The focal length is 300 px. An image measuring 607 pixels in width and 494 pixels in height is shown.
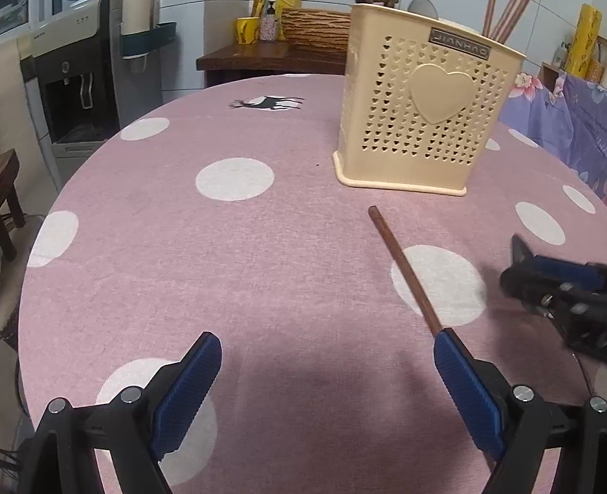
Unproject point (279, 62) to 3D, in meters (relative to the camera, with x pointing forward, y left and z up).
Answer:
(0.684, 0.071, 0.489)

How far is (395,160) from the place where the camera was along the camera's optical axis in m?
0.240

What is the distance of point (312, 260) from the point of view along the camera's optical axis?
195mm

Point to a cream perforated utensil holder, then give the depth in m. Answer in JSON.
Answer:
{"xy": [423, 109], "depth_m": 0.200}

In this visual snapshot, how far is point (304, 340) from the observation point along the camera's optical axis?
0.507 feet

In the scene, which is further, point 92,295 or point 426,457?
point 92,295

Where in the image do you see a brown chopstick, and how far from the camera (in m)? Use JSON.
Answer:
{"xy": [403, 265], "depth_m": 0.191}

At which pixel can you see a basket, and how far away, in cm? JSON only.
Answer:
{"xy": [307, 32], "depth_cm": 66.5}

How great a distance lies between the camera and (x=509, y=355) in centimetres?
14.6

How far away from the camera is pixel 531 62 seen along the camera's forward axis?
824 millimetres

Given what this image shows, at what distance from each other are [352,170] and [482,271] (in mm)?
136

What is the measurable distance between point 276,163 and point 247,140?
59 millimetres

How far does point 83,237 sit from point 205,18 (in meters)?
0.818

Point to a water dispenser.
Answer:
(80, 85)

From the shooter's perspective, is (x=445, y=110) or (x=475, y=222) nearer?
(x=445, y=110)

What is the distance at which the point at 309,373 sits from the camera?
142mm

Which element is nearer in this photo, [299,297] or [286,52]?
[299,297]

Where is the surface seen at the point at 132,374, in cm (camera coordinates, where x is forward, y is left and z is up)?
(13.1, 9.3, -6.7)

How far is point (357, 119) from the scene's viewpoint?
21.3 centimetres

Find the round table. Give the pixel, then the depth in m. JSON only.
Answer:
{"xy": [240, 265], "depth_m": 0.188}

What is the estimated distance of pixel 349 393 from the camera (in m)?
0.135

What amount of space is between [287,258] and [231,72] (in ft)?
2.514
